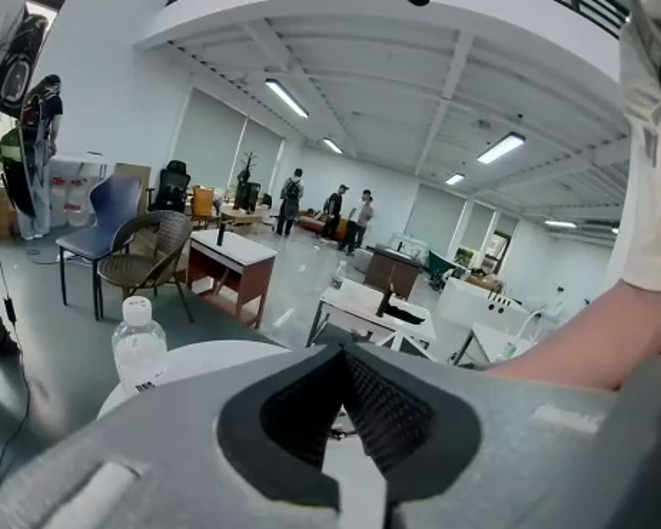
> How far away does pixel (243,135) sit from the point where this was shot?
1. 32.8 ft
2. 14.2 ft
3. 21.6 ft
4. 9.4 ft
2
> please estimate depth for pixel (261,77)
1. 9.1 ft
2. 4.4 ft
1
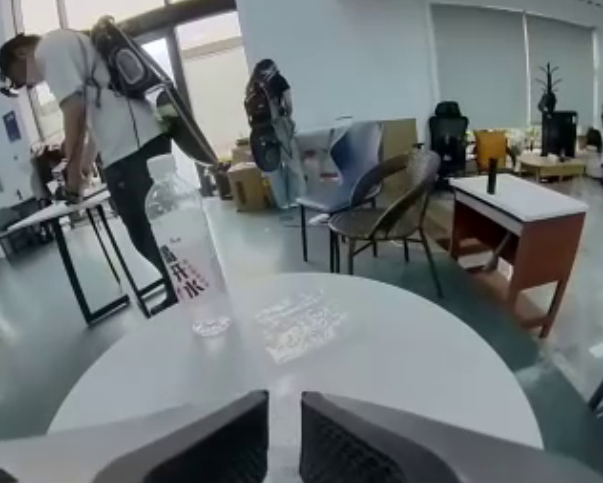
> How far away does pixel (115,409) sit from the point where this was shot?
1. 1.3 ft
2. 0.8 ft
2
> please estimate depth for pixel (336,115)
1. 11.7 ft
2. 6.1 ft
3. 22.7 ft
1
